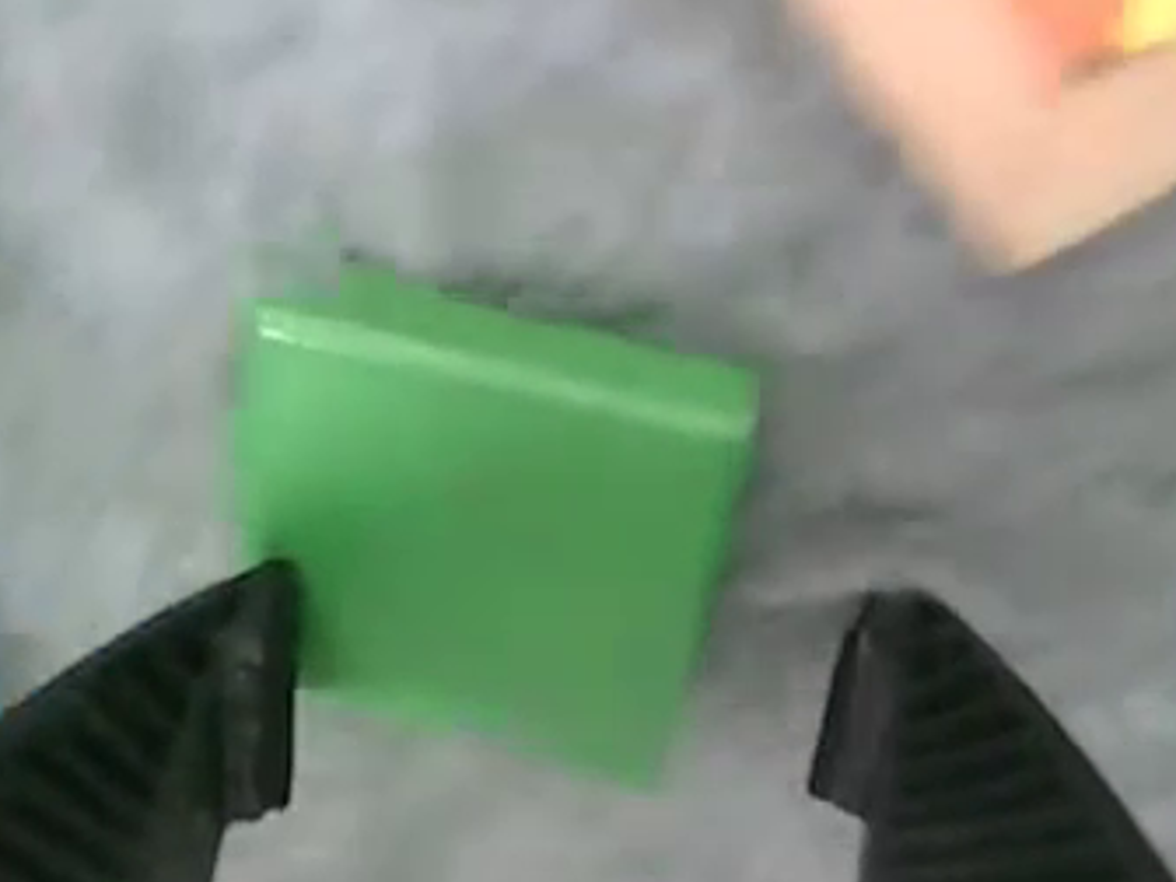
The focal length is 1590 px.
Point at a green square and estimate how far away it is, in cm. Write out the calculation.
Location: (502, 495)
Edges: (238, 457), (715, 583)
Span in pixels = sqrt((715 - 238)^2 + (583 - 457)^2) = 493 px
Real span: about 3.5 cm
Depth = focal length * real span / span in pixels = 1590 * 3.5 / 493 = 11.3 cm
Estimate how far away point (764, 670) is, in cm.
12.8
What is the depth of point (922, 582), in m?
0.122
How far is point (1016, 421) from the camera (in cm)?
11.4
